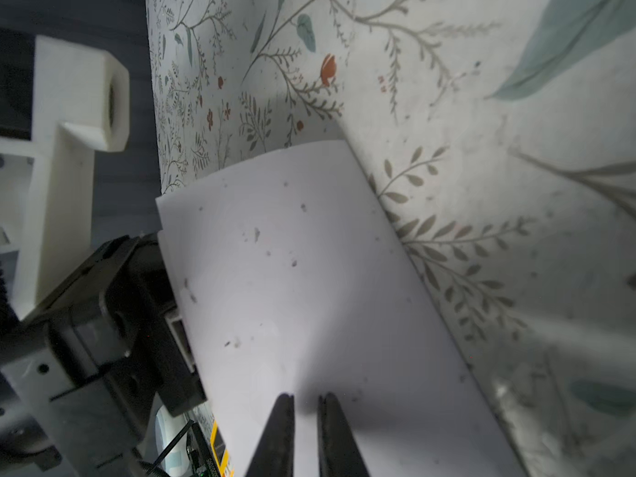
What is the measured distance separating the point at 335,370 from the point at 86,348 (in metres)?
0.074

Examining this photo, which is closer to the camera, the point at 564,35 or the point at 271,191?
the point at 564,35

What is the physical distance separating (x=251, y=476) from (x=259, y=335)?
0.044 meters

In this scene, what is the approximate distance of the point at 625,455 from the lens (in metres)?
0.071

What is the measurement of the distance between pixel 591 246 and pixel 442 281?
1.54 inches

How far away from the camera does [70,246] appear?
0.384 feet

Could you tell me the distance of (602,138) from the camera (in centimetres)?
6.8

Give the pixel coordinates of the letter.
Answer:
(311, 275)

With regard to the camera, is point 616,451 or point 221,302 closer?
point 616,451

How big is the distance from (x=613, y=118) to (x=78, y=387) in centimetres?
14.8

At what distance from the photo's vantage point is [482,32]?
0.085m

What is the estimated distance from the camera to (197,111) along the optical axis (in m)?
0.304

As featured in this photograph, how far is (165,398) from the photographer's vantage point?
12.4 cm

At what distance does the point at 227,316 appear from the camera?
0.106 metres

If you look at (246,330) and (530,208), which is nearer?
(530,208)

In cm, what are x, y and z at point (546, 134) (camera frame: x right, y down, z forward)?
(5.5, -2.3, 7.6)

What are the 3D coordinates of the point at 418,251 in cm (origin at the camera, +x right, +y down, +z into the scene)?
(3.5, 0.4, 10.9)

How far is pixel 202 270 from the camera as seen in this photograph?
0.110 metres
